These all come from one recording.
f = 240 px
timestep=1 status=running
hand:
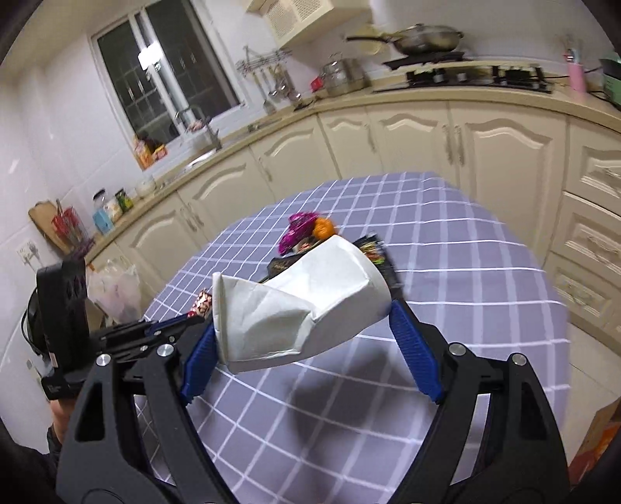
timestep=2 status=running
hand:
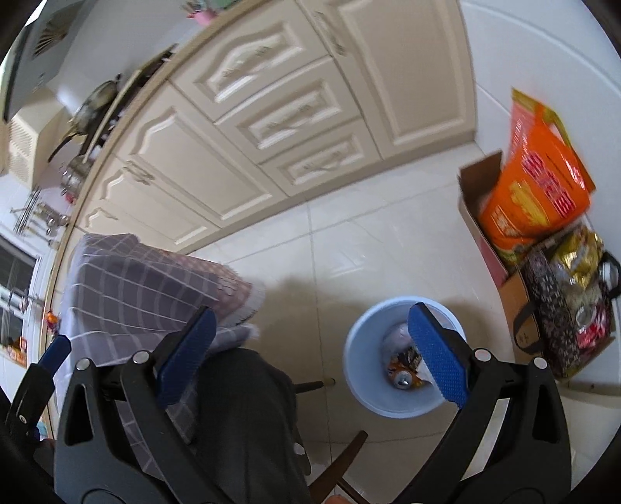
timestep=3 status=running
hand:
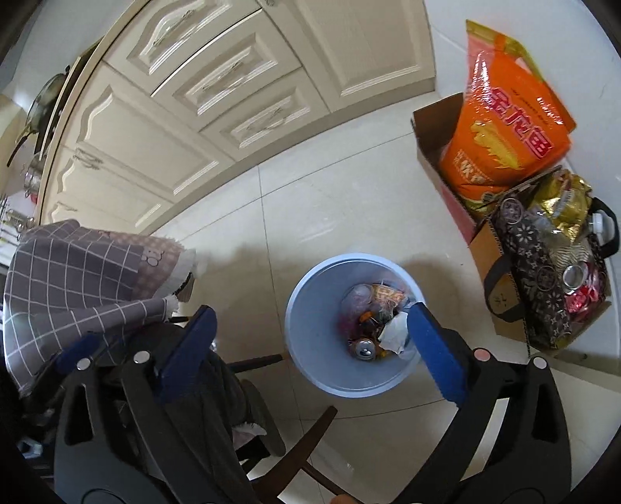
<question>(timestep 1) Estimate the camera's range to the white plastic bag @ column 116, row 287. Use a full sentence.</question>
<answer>The distance between the camera and the white plastic bag @ column 116, row 287 comes out to 33.2 inches.</answer>
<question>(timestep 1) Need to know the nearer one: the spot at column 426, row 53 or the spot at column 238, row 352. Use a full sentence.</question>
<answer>Between the spot at column 426, row 53 and the spot at column 238, row 352, the lens is nearest to the spot at column 238, row 352.</answer>
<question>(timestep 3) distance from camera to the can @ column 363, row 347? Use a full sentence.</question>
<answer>Looking through the camera, the can @ column 363, row 347 is about 20.2 inches away.</answer>
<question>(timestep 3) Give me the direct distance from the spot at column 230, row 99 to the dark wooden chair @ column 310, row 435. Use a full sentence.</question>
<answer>Measured point to point, the spot at column 230, row 99 and the dark wooden chair @ column 310, row 435 are 36.6 inches apart.</answer>
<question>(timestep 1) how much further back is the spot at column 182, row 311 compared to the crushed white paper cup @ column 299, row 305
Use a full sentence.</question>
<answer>The distance from the camera to the spot at column 182, row 311 exceeds that to the crushed white paper cup @ column 299, row 305 by 8.5 inches.</answer>
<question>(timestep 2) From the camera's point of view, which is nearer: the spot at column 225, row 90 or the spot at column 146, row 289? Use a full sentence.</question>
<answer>Of the spot at column 225, row 90 and the spot at column 146, row 289, the shallower in depth is the spot at column 146, row 289.</answer>
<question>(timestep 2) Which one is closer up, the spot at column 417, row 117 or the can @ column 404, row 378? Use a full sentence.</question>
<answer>Out of the spot at column 417, row 117 and the can @ column 404, row 378, closest to the camera is the can @ column 404, row 378.</answer>
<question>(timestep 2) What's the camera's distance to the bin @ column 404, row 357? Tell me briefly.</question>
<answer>The bin @ column 404, row 357 sits 21.9 inches from the camera.</answer>
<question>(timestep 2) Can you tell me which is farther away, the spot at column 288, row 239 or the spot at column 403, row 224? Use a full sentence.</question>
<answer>Between the spot at column 288, row 239 and the spot at column 403, row 224, the object deeper in the scene is the spot at column 288, row 239.</answer>
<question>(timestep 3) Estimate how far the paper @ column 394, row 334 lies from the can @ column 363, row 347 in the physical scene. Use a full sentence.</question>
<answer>distance from the can @ column 363, row 347 to the paper @ column 394, row 334 is roughly 3.2 inches</answer>
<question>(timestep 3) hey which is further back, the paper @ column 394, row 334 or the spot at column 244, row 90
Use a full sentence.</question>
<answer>Measured from the camera, the farther of the paper @ column 394, row 334 and the spot at column 244, row 90 is the spot at column 244, row 90.</answer>
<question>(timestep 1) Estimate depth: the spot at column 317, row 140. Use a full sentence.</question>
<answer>The spot at column 317, row 140 lies at roughly 50.3 inches from the camera.</answer>
